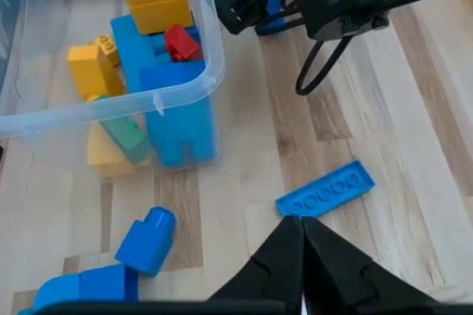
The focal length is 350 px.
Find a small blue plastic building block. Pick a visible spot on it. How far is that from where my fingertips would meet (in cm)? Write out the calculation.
Where the fingertips would meet: at (302, 230), depth ≈ 10.9 cm
Small blue plastic building block: at (346, 184), depth ≈ 35.3 cm
Ahead = object depth - fingertip depth = 35.3 - 10.9 = 24.4 cm
Right of the fingertips ≈ 6.8 cm
Down from the fingertips ≈ -0.4 cm
Straight-line distance = sqrt(ahead^2 + right^2 + down^2) = sqrt(24.4^2 + 6.8^2 + (-0.4)^2) = 25.3 cm
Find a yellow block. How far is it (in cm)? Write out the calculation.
Position in the image: (98, 79)
Opposite edges: (72, 76), (112, 66)
Size in pixels = sqrt((112 - 72)^2 + (76 - 66)^2) = 41 px
Real size ≈ 4.1 cm
Depth = focal length * real size / size in pixels = 350 * 4.1 / 41 = 35.0 cm
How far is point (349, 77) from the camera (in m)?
0.421
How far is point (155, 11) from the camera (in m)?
0.373
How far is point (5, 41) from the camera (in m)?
0.449
